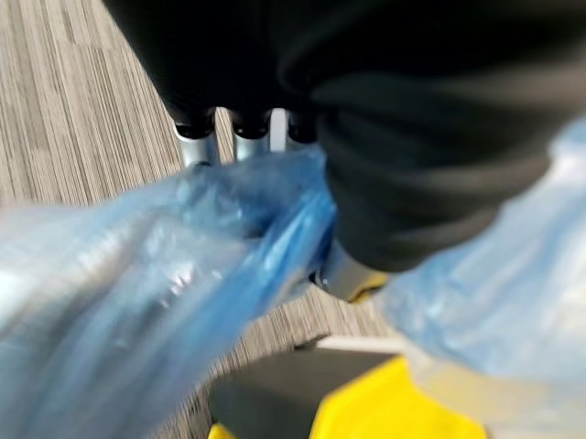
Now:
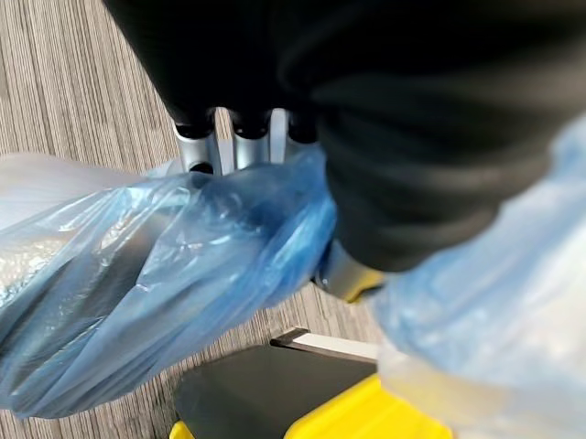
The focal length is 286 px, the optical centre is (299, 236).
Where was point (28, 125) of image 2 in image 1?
[66, 170]
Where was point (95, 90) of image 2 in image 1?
[120, 134]
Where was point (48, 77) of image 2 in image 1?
[80, 127]
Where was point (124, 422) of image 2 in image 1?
[165, 430]
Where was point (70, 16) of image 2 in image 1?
[93, 73]
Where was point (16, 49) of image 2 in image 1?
[52, 107]
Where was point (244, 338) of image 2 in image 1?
[269, 346]
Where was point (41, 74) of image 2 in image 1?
[74, 126]
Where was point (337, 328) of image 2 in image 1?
[356, 334]
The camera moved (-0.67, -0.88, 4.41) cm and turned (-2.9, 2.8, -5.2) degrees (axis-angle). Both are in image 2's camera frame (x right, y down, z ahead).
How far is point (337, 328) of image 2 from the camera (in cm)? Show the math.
Same point in image 1: (356, 334)
Lens distortion: small
Without the rotation = (356, 334) rotated by (2.9, -2.8, 5.2) degrees = (333, 321)
Shift in y = 321 - 328 = -7 px, too small to triangulate
Estimated depth ~ 83.0 cm
